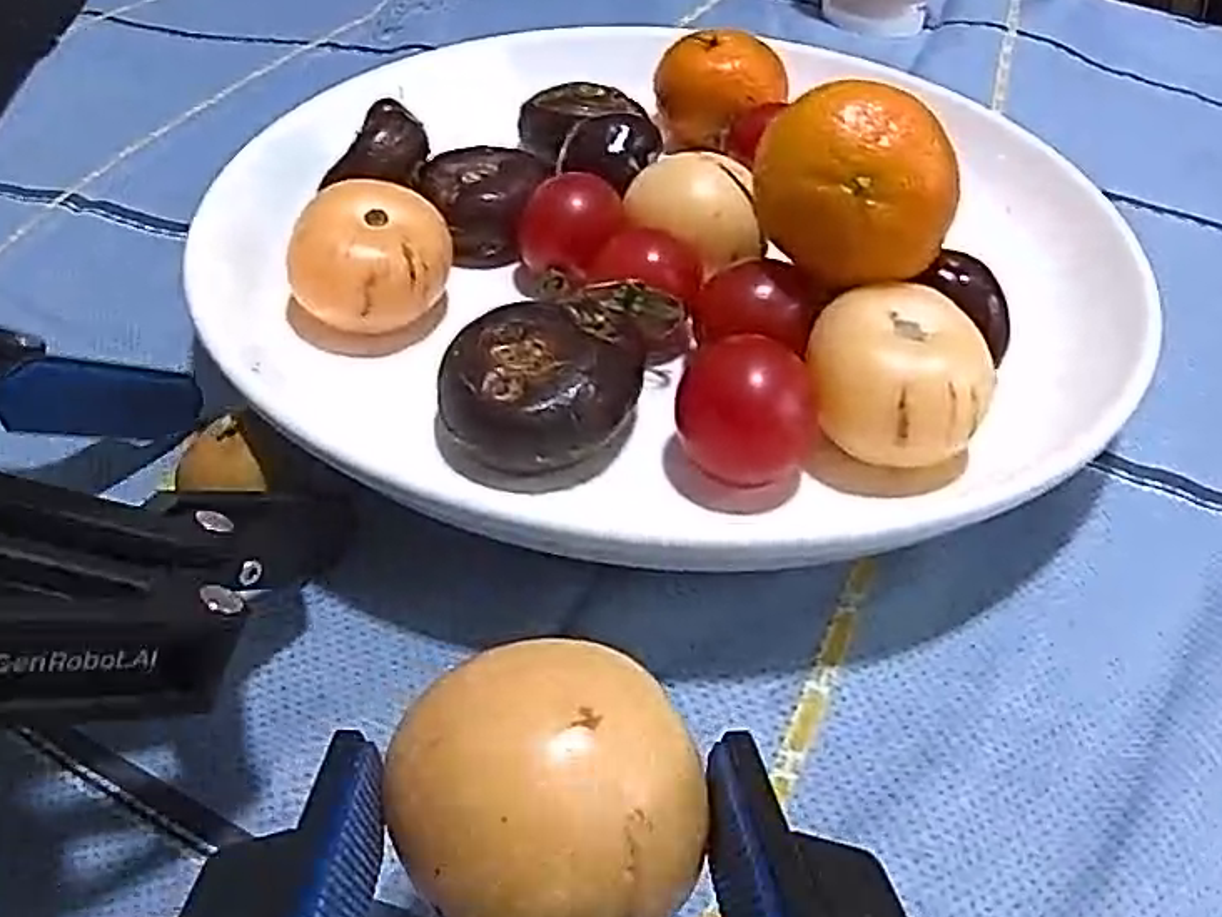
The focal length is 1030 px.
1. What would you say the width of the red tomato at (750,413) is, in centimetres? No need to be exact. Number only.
3
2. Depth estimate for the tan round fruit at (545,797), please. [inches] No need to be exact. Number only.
4
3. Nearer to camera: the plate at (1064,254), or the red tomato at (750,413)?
red tomato
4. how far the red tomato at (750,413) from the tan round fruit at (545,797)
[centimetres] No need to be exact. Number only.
11
